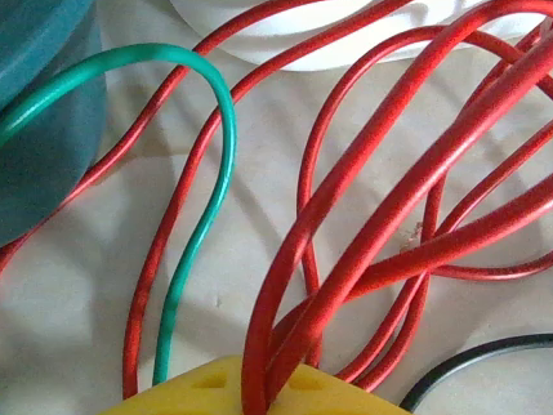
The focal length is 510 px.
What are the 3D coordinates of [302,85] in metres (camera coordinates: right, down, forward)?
(0.007, -0.035, 0.146)

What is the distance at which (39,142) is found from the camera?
8.4 centimetres

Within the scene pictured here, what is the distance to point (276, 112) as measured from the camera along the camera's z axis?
141 mm

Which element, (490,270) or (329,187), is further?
(490,270)

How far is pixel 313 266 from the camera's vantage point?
4.79 inches

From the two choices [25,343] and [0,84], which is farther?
[25,343]

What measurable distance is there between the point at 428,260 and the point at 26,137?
0.208 ft

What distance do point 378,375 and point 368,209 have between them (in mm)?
41

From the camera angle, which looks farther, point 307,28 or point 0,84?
point 307,28

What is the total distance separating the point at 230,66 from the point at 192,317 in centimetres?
7.0

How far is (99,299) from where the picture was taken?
0.114 metres

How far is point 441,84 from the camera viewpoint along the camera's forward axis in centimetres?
15.3

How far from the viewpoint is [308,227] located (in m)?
0.066

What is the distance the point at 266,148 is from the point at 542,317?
8.1 cm

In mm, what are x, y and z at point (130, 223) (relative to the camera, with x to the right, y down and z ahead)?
(-36, 4, 122)

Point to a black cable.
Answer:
(544, 342)

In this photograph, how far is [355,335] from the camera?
0.392 feet

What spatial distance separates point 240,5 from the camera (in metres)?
0.113
